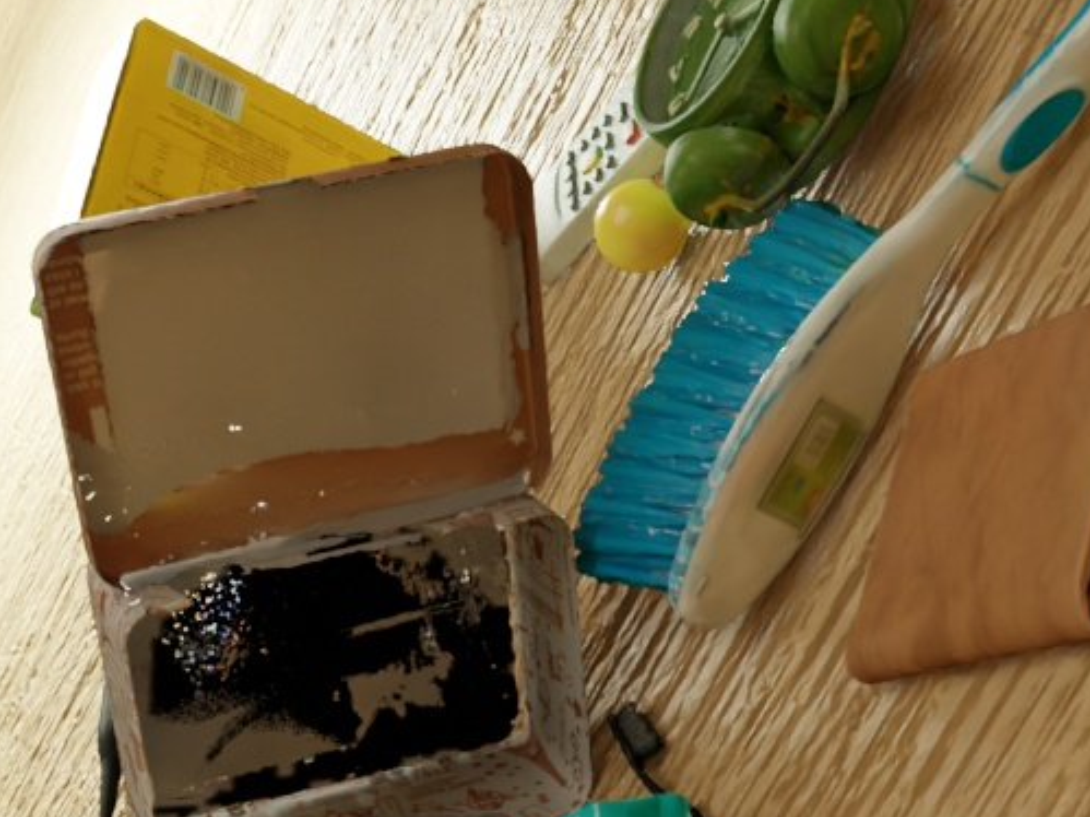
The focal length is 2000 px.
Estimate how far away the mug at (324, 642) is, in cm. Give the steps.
Edge pixels: (340, 540), (340, 775)
True span ≈ 11.3 cm
Apparent span = 775 - 540 = 235 px
Depth = focal length * true span / apparent span = 2000 * 11.3 / 235 = 96.2 cm
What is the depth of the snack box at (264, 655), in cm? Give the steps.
Edge pixels: (241, 563), (241, 806)
True span ≈ 12.4 cm
Apparent span = 806 - 563 = 243 px
Depth = focal length * true span / apparent span = 2000 * 12.4 / 243 = 102.1 cm
